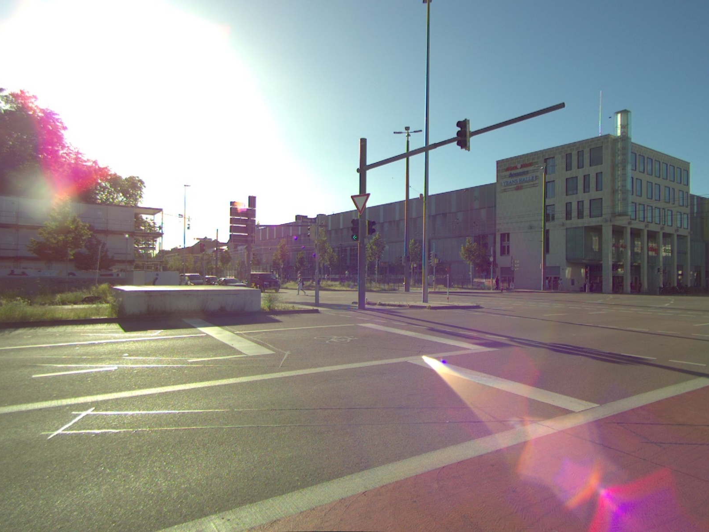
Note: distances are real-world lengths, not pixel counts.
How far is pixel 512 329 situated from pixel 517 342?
2.03m

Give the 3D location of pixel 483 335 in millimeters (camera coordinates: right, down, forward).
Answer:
(2843, 1488, 9813)

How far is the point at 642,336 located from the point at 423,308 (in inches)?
277

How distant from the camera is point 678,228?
247 feet

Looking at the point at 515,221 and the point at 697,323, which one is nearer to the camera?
the point at 697,323

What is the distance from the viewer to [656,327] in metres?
12.1

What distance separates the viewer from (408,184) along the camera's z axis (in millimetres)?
41356

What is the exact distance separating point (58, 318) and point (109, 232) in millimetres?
38261

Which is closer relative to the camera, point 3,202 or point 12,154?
point 3,202

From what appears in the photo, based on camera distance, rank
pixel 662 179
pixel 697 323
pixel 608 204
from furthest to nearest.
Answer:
1. pixel 662 179
2. pixel 608 204
3. pixel 697 323

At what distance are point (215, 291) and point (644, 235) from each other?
8228 centimetres

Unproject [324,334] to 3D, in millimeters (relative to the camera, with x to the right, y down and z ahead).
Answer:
(-664, 1408, 9293)

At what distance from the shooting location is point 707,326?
12.4m

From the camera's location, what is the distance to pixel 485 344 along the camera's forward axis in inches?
343

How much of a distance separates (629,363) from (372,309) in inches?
339

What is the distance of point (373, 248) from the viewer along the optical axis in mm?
45593

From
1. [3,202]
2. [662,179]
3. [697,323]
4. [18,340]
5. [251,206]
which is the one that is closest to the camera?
[18,340]

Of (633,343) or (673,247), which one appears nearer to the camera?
(633,343)

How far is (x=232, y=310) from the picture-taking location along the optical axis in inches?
507

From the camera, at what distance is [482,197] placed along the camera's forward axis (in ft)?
255

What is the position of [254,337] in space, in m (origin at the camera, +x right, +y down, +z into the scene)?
(-2.04, 1.39, 8.72)

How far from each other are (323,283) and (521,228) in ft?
126

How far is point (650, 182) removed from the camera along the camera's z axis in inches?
2743
